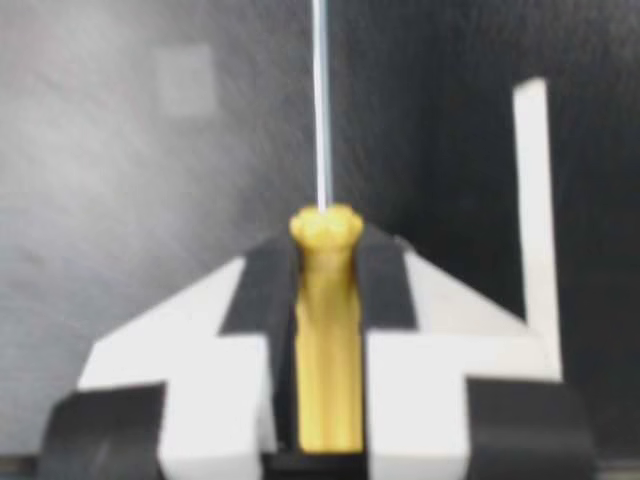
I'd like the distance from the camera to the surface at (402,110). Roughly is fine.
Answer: 20 centimeters
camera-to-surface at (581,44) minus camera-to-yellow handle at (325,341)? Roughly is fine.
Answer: 7 centimeters
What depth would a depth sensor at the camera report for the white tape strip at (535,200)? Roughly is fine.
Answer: 20 centimeters
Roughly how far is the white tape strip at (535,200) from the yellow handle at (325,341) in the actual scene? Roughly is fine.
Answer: 10 centimeters
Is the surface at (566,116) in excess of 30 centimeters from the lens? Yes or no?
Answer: no
